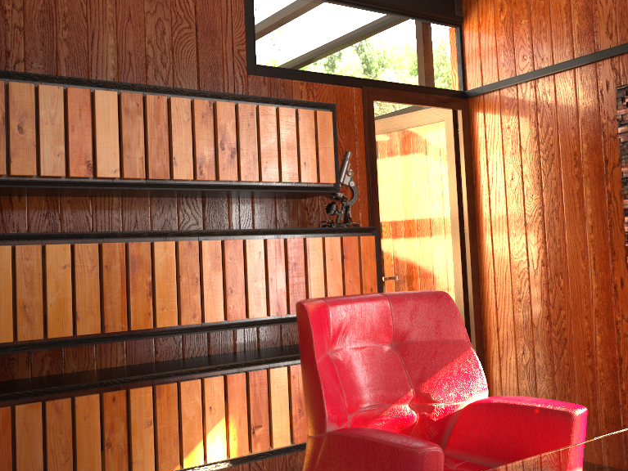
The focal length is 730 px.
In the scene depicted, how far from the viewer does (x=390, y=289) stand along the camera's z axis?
441cm

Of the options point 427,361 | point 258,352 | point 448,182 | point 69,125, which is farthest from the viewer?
point 448,182

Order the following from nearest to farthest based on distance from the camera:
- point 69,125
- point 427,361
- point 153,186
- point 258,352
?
point 427,361 → point 69,125 → point 153,186 → point 258,352

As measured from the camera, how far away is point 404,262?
14.2 ft

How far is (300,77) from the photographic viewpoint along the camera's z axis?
3430mm

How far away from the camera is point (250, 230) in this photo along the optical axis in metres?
2.89

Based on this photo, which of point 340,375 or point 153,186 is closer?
point 340,375

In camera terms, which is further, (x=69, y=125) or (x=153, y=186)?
(x=153, y=186)

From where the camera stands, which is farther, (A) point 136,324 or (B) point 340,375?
(A) point 136,324

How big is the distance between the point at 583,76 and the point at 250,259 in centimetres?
184

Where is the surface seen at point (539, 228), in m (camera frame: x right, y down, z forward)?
(1.14, -0.04, 3.65)

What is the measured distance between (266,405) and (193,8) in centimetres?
171

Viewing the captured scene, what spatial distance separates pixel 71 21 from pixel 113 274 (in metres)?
1.04

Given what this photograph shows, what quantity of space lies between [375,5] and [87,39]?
60.4 inches

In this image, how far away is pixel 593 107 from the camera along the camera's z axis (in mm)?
3370

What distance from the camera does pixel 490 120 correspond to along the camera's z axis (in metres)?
3.90

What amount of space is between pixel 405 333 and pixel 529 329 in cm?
168

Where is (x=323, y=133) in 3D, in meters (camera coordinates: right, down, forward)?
(0.04, -0.43, 3.08)

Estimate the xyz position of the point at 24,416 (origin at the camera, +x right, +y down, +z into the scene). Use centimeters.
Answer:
(-93, 58, 237)

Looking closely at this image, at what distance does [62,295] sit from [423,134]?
2431 millimetres

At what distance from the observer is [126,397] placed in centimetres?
259

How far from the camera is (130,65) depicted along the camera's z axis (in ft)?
9.70

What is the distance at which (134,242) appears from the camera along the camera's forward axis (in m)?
2.60
